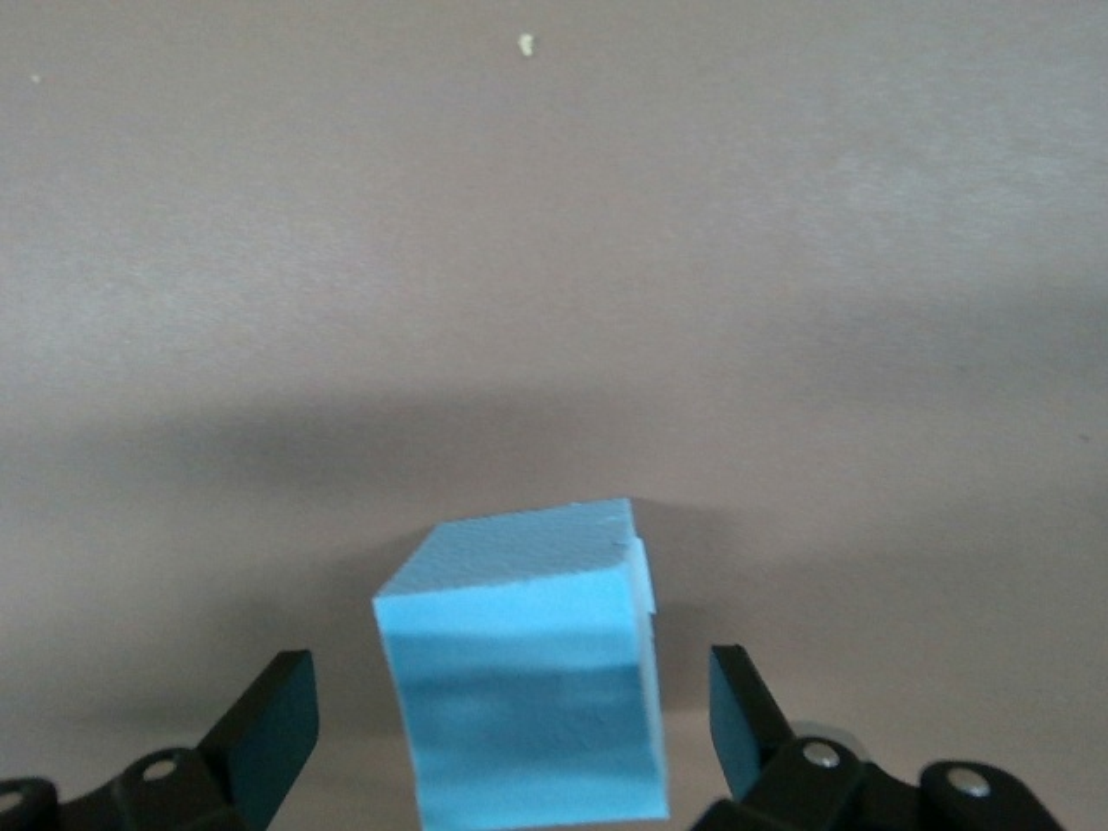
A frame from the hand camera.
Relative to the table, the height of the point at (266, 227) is 0.000 m.
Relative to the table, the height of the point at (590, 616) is 0.063 m.
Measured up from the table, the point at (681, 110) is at 0.000 m.
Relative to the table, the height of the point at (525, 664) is 0.063 m.
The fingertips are 0.039 m off the table.
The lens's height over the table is 0.191 m.
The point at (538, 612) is 0.063 m above the table.
